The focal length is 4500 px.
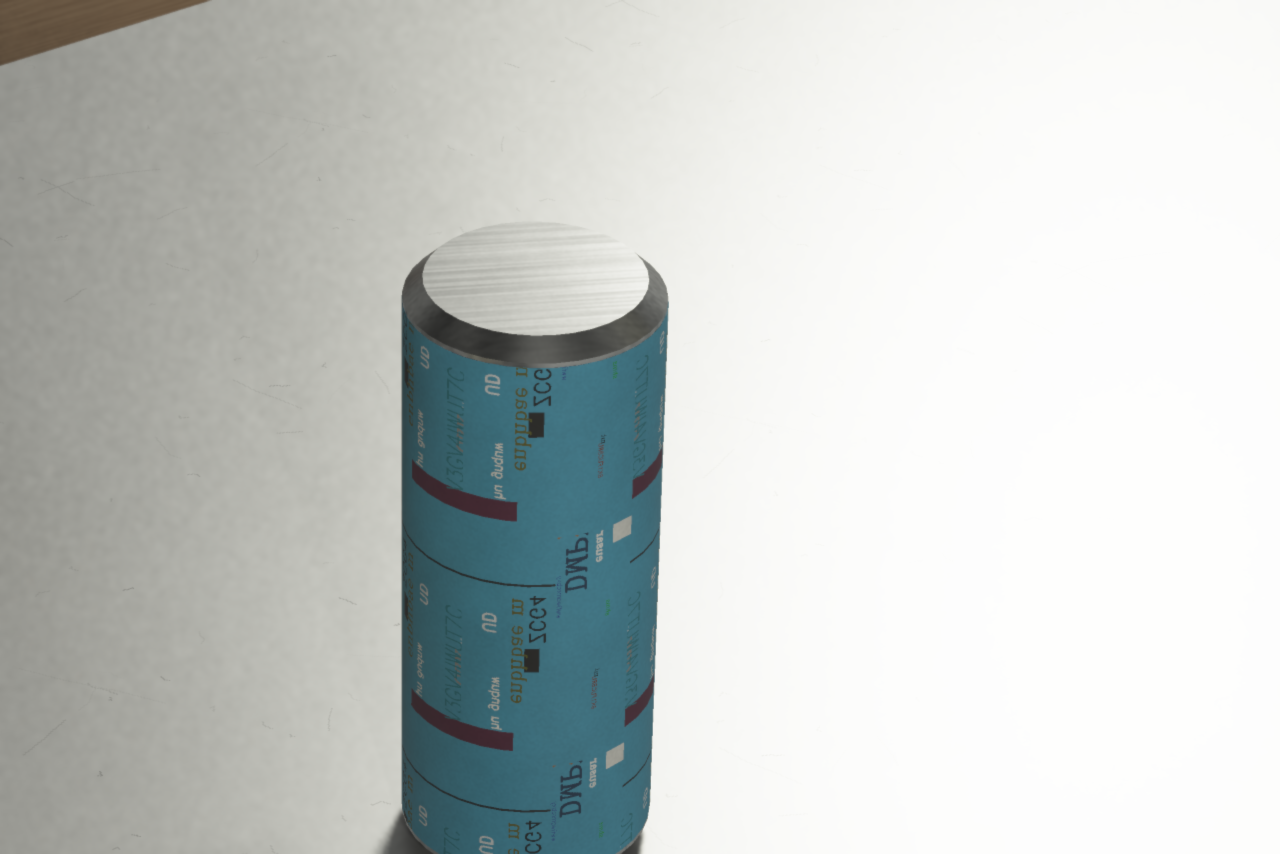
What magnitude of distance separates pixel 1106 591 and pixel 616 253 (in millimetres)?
196

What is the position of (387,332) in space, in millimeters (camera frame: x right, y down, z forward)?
(-64, -24, 1133)

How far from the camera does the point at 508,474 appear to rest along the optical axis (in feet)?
2.91

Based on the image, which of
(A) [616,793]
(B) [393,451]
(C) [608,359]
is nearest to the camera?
(C) [608,359]

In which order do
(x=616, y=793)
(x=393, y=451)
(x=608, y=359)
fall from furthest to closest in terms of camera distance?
1. (x=393, y=451)
2. (x=616, y=793)
3. (x=608, y=359)

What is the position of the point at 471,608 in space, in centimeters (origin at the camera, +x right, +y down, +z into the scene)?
(-3.4, 3.7, 90.6)

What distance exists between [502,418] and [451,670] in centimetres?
6.4

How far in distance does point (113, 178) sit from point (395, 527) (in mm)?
185

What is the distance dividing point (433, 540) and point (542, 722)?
0.149ft

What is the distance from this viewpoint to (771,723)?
3.266ft

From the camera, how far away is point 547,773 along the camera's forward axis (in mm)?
925

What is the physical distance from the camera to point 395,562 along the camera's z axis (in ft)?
3.43

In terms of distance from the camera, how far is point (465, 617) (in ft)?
2.98

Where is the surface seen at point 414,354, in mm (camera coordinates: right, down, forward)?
(-45, -14, 887)

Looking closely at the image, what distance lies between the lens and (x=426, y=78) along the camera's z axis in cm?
125.0

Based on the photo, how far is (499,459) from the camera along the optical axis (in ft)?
2.90

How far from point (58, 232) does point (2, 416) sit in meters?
0.09

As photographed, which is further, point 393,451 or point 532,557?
point 393,451

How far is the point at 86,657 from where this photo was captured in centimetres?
100.9

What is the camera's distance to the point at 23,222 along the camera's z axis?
1175 millimetres

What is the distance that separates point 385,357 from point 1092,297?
0.18 metres

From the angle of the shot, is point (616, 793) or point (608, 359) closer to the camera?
point (608, 359)
